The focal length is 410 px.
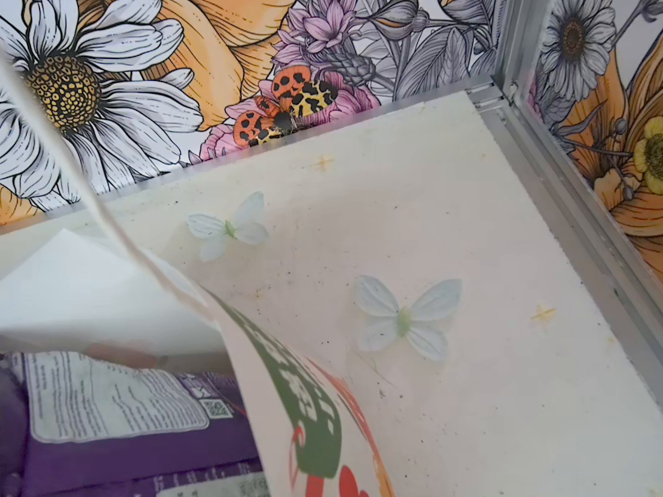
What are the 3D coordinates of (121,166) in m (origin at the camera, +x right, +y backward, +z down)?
(-0.314, -0.602, -0.111)

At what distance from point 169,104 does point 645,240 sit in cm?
57.6

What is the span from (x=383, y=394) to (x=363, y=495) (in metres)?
0.25

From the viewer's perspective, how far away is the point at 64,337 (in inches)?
5.94

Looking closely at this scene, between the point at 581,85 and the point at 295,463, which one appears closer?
the point at 295,463

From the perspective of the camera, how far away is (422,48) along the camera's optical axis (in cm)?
59.9

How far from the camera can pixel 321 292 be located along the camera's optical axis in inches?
17.71

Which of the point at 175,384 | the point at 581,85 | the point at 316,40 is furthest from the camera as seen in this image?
the point at 316,40

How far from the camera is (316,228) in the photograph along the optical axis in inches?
19.87

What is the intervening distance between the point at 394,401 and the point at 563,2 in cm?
45.3

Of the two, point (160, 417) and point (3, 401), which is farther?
point (160, 417)

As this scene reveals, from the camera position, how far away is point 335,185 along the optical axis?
542 mm

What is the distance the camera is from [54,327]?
0.15m

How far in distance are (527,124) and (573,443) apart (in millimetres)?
400

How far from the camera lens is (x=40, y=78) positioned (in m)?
0.50

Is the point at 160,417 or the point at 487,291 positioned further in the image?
the point at 487,291

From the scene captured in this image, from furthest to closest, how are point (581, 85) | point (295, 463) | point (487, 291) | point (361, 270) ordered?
1. point (581, 85)
2. point (361, 270)
3. point (487, 291)
4. point (295, 463)

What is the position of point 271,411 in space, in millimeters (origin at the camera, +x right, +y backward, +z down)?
(-15, -98, 39)

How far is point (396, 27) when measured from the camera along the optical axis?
0.57 metres

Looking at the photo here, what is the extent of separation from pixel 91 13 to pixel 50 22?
0.05 m

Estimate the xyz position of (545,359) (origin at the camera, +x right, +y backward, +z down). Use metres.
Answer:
(0.192, -0.379, 0.097)

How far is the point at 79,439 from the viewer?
122 millimetres

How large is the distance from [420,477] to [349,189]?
32.5 cm
